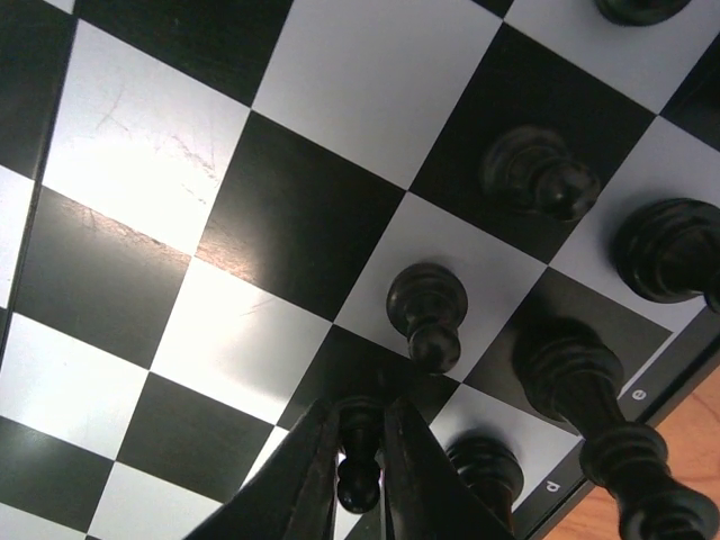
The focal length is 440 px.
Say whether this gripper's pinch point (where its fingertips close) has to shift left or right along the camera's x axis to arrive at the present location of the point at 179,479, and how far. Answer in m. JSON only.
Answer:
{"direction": "left", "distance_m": 0.048}

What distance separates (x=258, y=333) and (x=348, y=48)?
5.9 cm

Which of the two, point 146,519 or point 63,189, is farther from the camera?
point 146,519

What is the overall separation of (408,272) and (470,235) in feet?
0.045

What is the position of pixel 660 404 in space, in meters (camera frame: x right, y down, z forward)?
(0.067, 0.030, 0.098)

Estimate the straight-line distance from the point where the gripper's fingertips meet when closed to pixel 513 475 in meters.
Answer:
0.035

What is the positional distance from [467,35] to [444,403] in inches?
2.92

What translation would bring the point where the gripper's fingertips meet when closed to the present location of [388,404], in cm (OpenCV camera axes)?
(0.5, -0.3, 0.5)

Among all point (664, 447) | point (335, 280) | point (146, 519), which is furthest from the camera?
point (146, 519)

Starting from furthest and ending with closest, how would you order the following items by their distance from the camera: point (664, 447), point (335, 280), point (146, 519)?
point (146, 519) → point (335, 280) → point (664, 447)

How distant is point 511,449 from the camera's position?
10.4cm

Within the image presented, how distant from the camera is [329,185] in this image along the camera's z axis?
8.2 centimetres

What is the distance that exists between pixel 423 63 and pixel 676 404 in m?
0.092

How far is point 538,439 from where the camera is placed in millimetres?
103

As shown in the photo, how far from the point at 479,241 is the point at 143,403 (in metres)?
0.085

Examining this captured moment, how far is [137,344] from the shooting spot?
98 mm

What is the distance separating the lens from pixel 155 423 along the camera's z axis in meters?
0.106

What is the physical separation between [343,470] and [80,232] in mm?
71

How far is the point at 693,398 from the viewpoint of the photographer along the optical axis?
0.117 m

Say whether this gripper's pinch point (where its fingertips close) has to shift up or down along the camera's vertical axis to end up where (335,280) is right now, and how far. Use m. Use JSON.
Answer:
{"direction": "up", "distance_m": 0.032}

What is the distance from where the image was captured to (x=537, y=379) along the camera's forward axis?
0.294 ft

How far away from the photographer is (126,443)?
0.358 feet

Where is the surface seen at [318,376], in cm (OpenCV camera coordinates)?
(-0.9, 2.4, 9.8)

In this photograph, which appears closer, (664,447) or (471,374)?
(664,447)

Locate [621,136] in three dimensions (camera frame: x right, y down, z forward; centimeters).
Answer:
(4.6, -2.3, 7.7)

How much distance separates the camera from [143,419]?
106 mm
